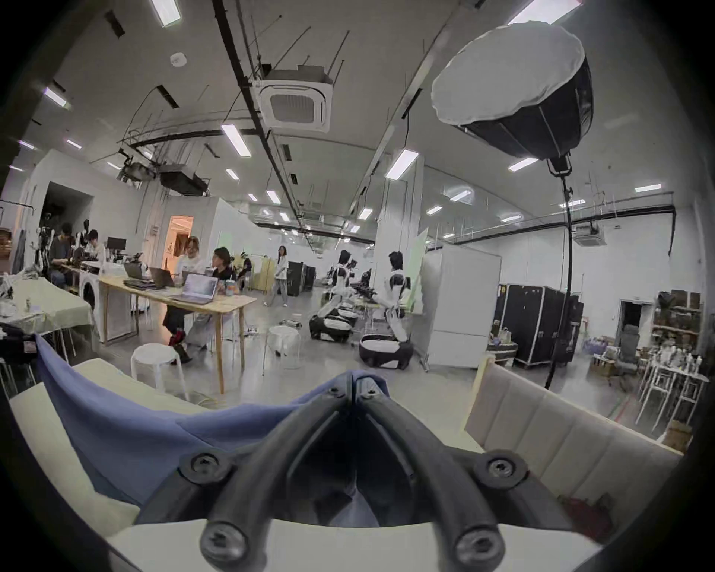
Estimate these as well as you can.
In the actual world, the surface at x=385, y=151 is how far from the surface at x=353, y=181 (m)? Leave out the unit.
2.08
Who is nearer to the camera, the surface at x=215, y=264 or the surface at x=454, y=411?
surface at x=454, y=411
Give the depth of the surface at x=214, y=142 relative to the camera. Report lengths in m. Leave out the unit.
4.83
